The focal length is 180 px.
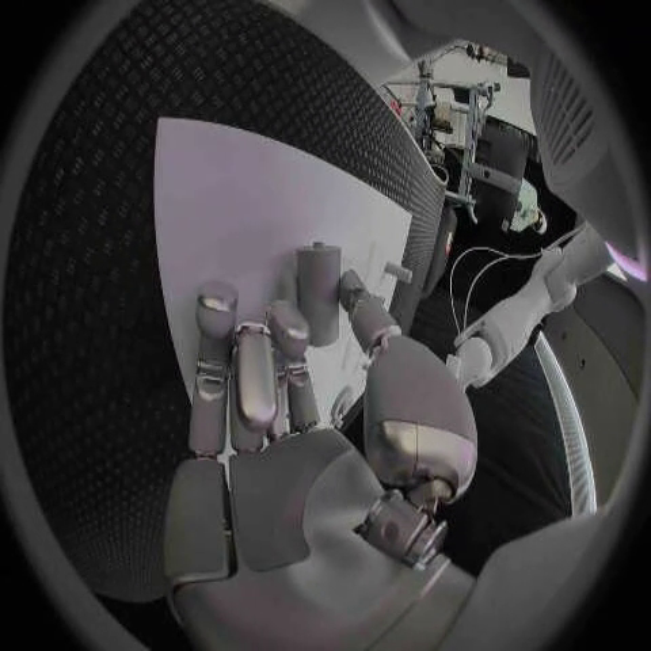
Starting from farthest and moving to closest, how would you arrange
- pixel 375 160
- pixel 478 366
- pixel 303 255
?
1. pixel 478 366
2. pixel 375 160
3. pixel 303 255

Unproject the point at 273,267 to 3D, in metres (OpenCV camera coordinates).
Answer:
(-0.035, -0.033, 0.128)

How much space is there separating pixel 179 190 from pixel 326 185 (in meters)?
0.110

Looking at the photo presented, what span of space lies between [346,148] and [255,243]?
0.366 feet

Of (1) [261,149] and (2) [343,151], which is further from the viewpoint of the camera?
(2) [343,151]

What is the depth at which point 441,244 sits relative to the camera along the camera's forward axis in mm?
1367

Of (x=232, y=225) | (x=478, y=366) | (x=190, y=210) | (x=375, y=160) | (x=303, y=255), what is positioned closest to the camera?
(x=190, y=210)

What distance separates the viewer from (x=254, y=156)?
87mm

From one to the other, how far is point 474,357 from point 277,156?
41.9 cm

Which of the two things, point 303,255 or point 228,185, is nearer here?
point 228,185

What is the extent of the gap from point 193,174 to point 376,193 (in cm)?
19.3

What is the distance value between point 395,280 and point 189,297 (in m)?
0.355

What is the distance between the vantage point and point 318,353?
0.213 meters

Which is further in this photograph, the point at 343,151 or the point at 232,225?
the point at 343,151

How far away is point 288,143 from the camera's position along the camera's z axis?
98 mm

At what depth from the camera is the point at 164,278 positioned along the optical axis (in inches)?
2.99

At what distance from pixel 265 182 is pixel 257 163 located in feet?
0.037

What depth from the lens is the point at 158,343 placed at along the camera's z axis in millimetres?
84

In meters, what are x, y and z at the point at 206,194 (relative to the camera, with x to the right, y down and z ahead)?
(-0.062, -0.056, 0.078)

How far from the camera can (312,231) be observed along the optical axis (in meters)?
0.143

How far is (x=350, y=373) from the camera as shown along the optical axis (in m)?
0.334

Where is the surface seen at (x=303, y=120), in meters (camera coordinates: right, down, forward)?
(-0.012, -0.116, 0.097)

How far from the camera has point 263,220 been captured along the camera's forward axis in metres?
0.109
